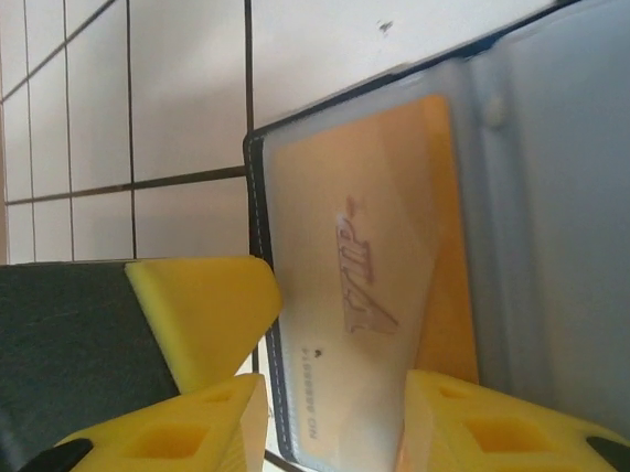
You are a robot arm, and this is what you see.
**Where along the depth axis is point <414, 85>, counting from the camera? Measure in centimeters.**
Estimated at 9.4 centimeters.

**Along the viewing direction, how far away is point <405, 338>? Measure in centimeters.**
The camera is 9.7 centimeters from point <405, 338>.

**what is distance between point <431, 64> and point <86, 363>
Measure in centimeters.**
Approximately 9.8 centimeters.

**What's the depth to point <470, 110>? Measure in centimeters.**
It's 8.6 centimeters away.

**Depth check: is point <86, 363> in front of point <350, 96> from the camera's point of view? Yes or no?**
Yes.

